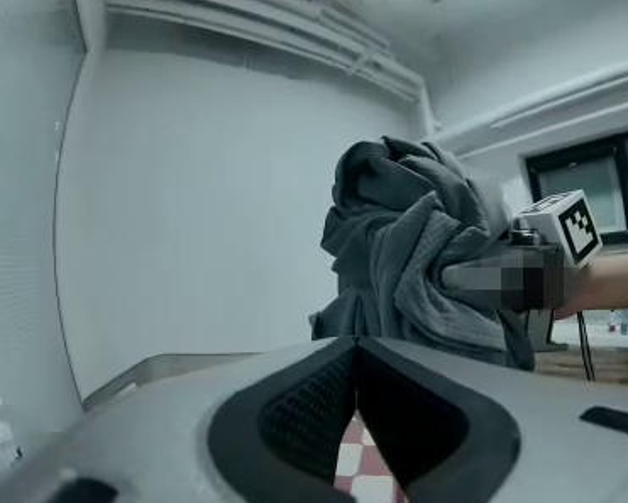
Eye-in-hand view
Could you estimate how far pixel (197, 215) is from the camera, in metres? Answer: Roughly 1.647 metres.
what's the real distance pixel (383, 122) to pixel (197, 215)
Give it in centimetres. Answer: Around 198.9 centimetres.
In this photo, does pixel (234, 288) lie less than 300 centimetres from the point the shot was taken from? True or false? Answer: true
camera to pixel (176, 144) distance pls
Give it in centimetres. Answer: Somewhere near 157.7 centimetres.
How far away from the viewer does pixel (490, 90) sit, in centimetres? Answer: Roughly 167.4 centimetres.
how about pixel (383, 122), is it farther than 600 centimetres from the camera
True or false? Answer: false
